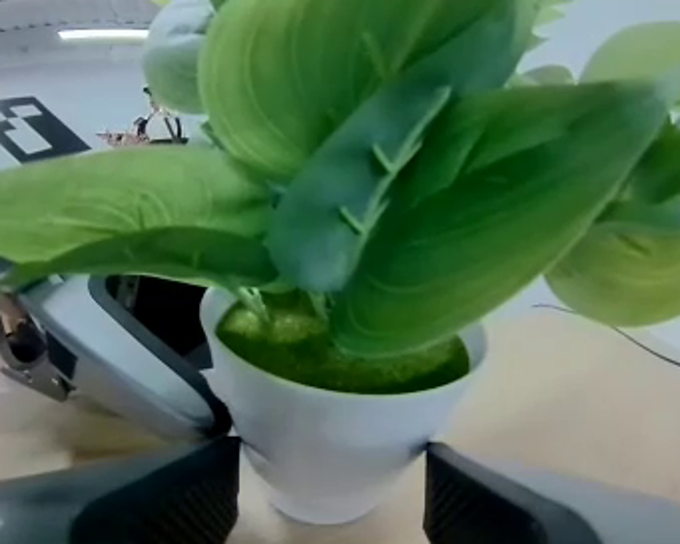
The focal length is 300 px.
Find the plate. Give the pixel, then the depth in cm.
I don't see the plate anywhere in the frame.

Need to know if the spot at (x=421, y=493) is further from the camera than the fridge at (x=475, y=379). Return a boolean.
I don't see the fridge anywhere in the frame.

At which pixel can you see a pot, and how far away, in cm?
(x=334, y=423), 6.8 centimeters

